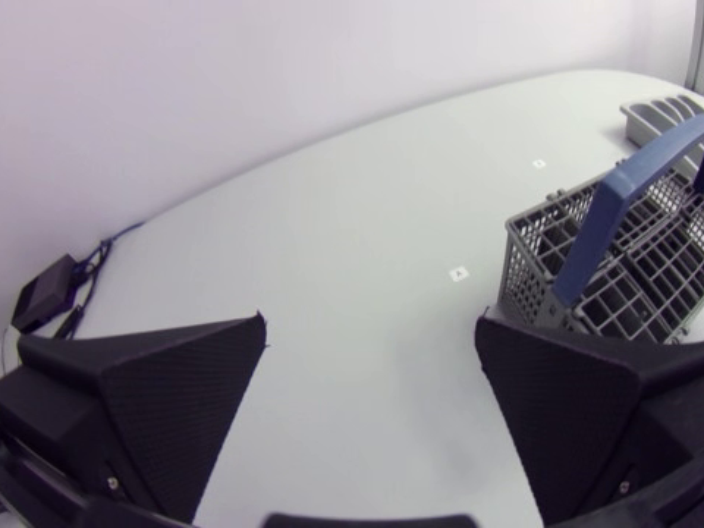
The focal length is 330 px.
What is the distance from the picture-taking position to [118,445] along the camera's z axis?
0.140ft

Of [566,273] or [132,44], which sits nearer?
[566,273]

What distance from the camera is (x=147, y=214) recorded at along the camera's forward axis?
589mm

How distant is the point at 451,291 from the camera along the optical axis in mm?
339

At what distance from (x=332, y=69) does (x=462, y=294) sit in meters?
0.434

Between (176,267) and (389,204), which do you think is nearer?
(389,204)

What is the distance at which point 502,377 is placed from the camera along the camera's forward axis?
0.088 metres

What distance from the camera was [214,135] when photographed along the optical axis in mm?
527

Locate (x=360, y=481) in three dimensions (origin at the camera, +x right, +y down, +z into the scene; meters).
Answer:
(0.004, 0.191, 0.246)

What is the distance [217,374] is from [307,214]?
40.5cm

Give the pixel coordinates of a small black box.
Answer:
(50, 291)

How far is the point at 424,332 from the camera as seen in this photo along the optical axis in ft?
1.047

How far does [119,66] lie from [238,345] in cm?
56.2

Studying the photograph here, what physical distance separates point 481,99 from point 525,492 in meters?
0.642

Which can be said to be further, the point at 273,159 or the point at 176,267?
the point at 273,159

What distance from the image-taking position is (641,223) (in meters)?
0.188

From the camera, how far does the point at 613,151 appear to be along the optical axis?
39.4cm

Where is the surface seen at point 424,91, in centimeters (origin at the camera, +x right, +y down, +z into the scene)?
(14.1, -33.8, 58.1)
